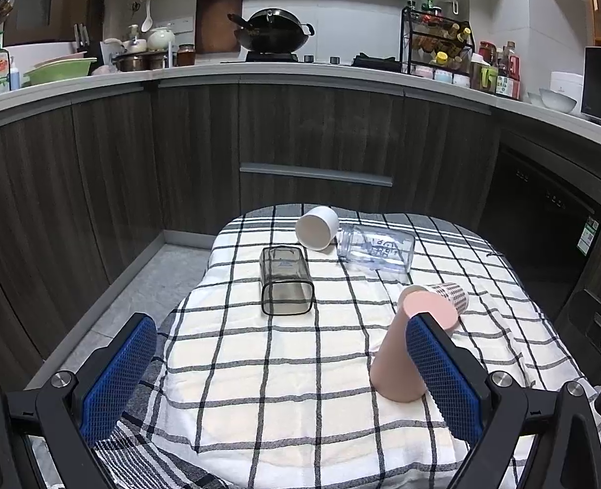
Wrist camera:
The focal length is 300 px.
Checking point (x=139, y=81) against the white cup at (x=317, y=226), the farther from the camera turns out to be point (x=139, y=81).
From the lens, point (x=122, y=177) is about 0.965 meters away.
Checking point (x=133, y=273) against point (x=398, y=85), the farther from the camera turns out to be point (x=133, y=273).
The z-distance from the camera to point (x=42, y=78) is 0.704 meters.
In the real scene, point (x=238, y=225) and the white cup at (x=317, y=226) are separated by 0.176 meters, point to point.
